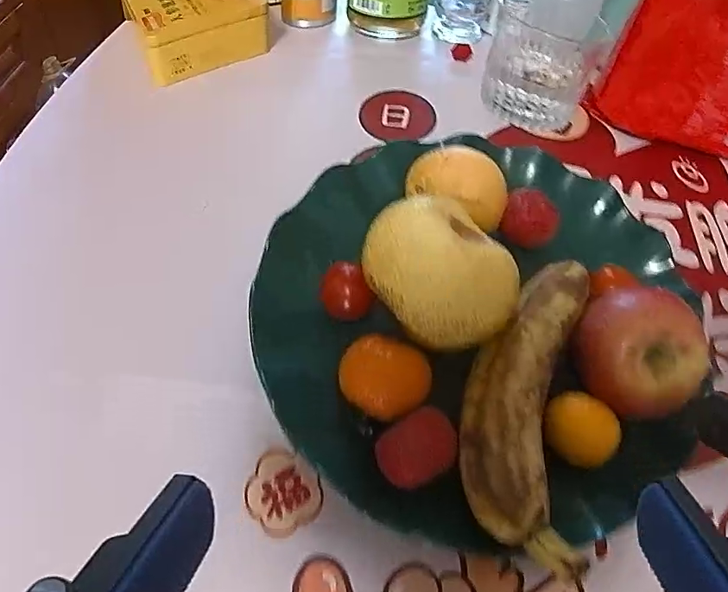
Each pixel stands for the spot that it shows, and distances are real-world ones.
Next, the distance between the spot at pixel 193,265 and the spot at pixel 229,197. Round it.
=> The distance is about 5 centimeters.
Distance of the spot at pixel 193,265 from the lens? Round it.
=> I'd estimate 29 centimeters.
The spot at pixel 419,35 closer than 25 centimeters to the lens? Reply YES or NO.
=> NO.
